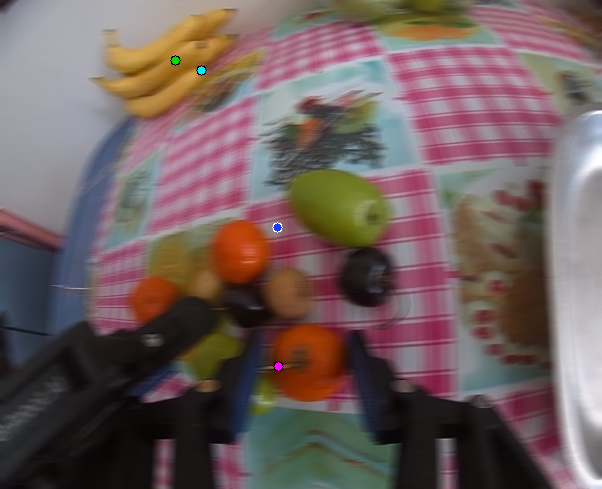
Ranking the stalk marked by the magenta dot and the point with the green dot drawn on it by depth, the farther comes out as the point with the green dot drawn on it.
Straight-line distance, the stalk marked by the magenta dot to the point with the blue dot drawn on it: 90 millimeters.
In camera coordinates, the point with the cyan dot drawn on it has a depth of 280 millimeters.
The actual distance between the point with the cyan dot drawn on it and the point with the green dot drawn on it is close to 41 millimeters.
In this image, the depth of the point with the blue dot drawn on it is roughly 166 millimeters.
